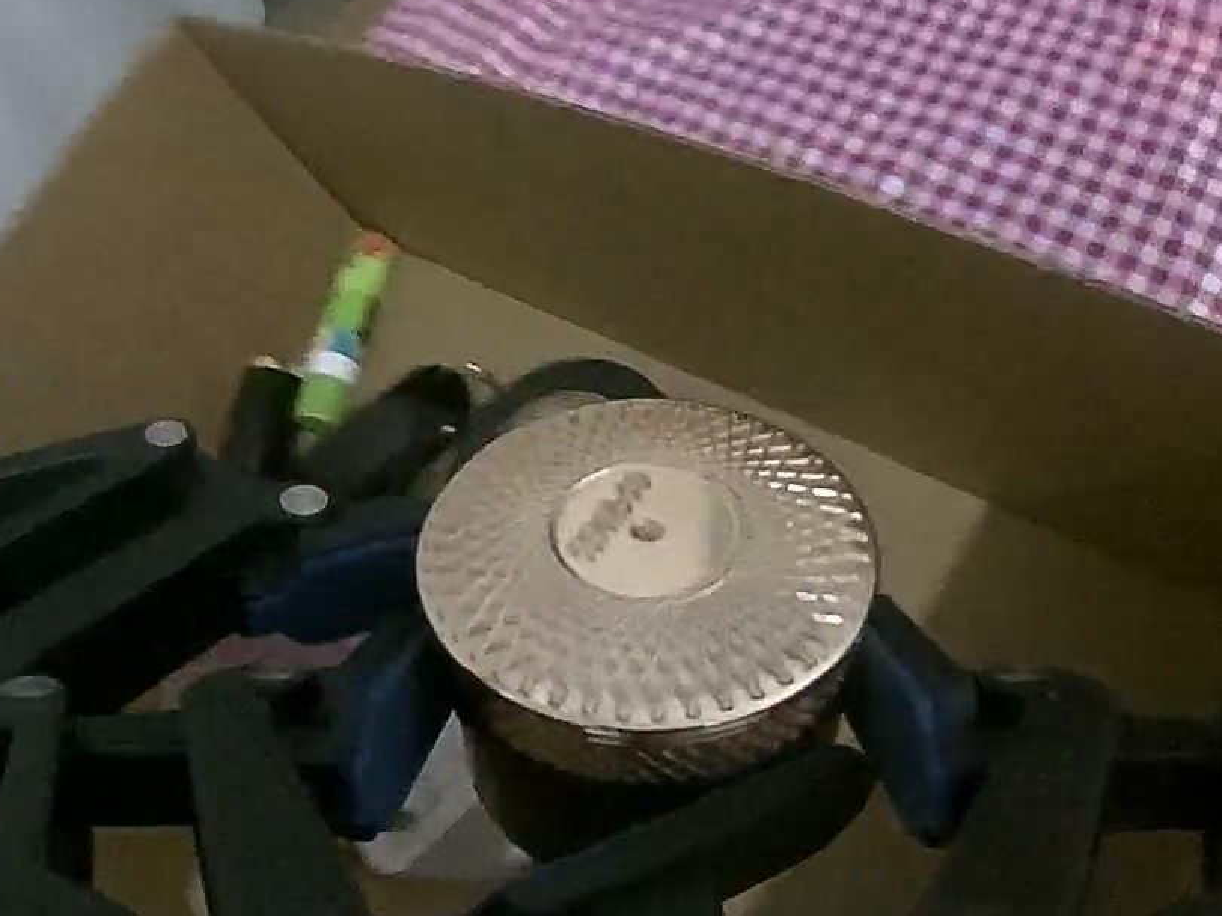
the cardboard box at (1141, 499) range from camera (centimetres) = 21.1
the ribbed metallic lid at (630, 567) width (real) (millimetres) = 48
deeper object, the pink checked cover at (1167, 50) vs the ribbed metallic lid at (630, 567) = pink checked cover
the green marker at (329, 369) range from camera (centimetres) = 33.9
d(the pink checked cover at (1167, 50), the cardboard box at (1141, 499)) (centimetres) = 16.0
